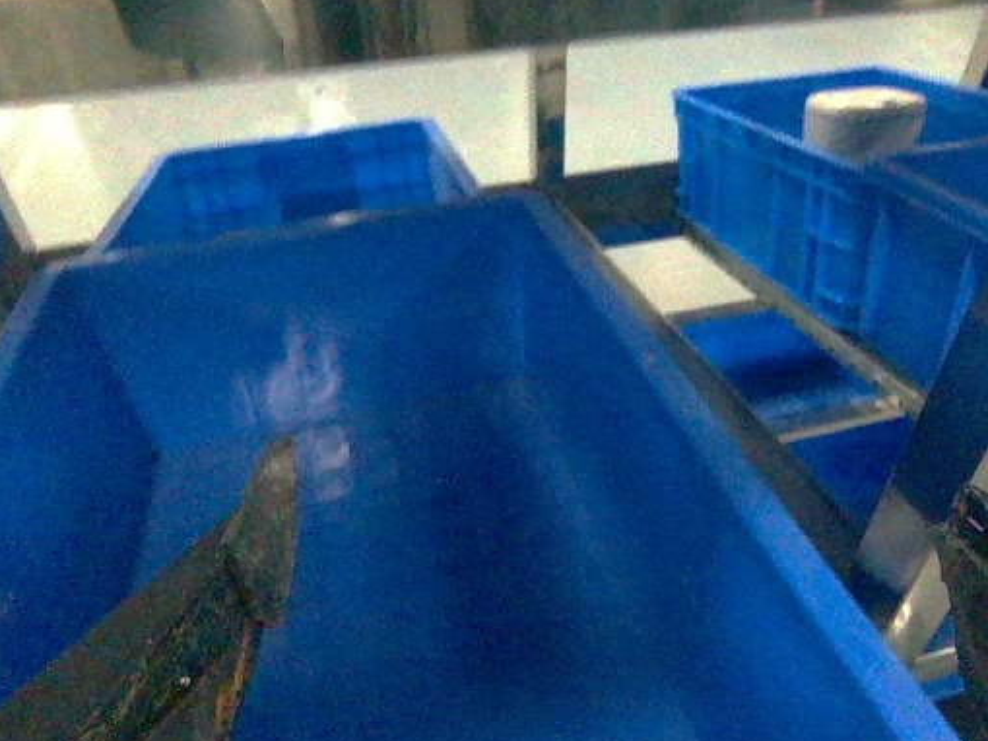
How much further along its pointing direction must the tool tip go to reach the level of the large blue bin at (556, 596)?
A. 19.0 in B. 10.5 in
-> B
